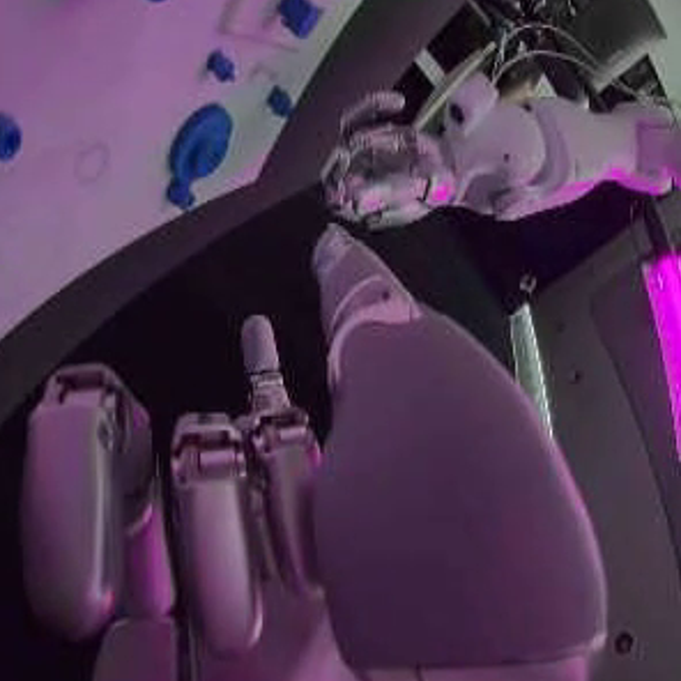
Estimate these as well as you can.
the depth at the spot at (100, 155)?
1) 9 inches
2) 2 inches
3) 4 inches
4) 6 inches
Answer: 4)
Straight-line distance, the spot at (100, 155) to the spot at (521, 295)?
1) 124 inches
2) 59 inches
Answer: 1)
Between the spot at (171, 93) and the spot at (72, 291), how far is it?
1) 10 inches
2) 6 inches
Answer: 2)
